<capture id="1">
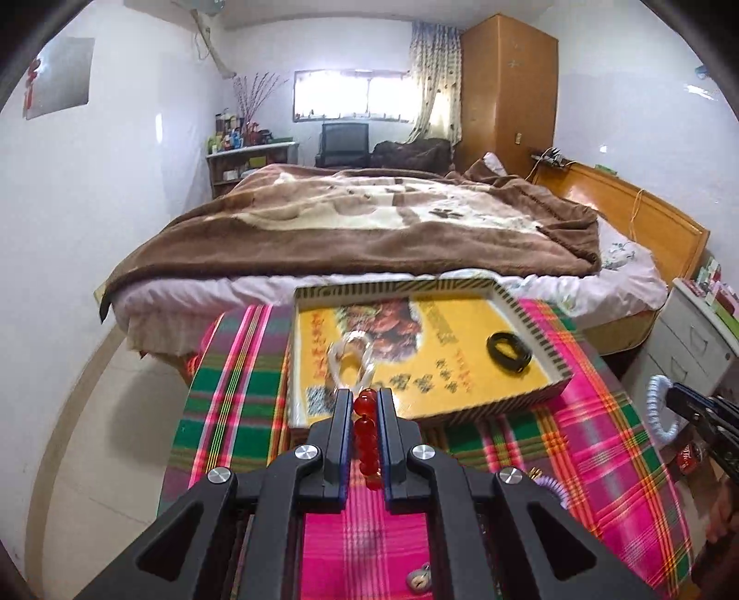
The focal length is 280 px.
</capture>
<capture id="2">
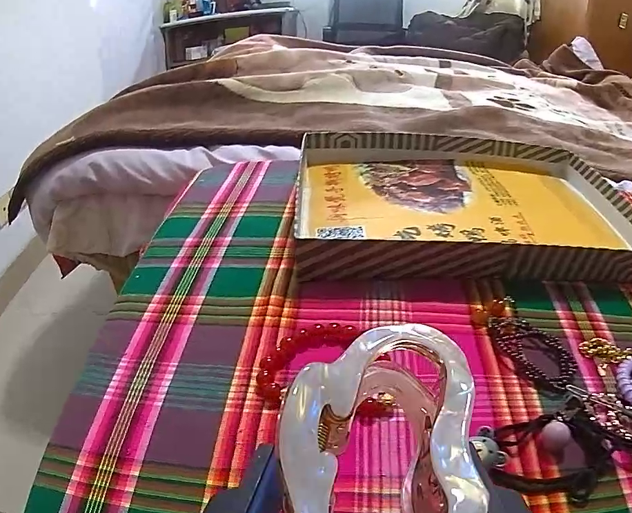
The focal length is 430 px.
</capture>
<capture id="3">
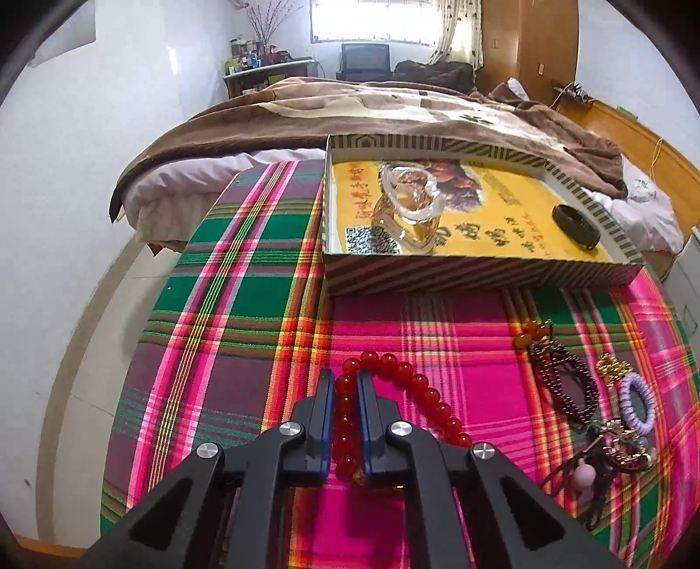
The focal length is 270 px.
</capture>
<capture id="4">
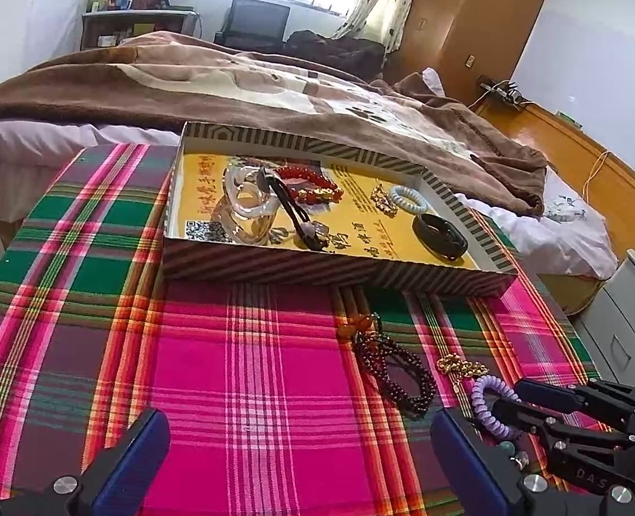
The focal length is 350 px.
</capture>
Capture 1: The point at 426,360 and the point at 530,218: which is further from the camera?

the point at 530,218

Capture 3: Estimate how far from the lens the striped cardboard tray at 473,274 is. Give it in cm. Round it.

15 cm

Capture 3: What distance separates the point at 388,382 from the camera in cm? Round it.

13 cm

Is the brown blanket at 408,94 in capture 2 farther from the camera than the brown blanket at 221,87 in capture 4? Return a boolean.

true

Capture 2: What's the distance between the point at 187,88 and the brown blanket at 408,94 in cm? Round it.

51 cm

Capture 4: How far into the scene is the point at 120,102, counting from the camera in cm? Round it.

53 cm

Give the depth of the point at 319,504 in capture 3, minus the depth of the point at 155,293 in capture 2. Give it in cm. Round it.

-20 cm

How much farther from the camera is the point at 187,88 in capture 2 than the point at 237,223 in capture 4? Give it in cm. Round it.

53 cm

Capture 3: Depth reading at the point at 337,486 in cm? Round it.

10 cm

